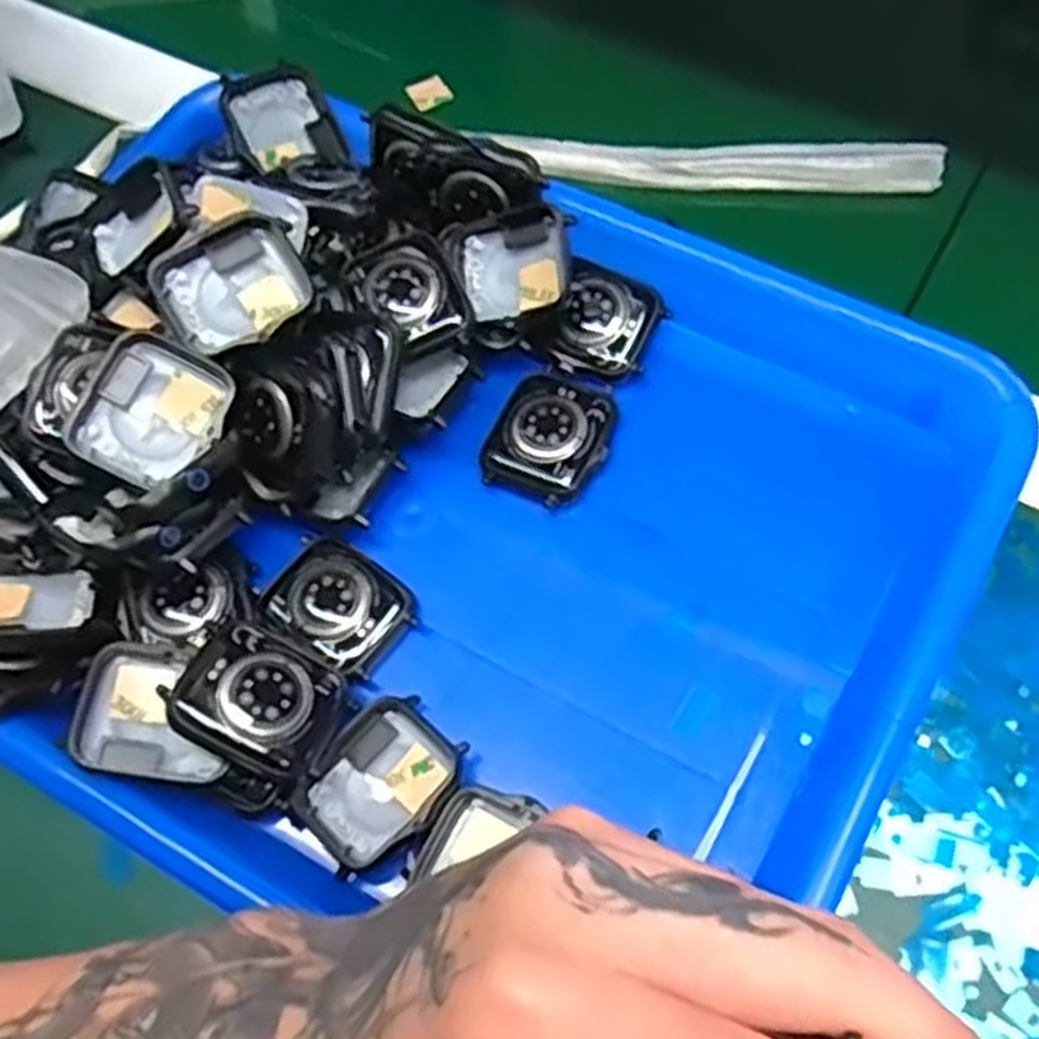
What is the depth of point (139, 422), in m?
0.29
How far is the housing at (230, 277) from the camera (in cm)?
30.6
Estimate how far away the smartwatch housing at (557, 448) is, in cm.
32.9
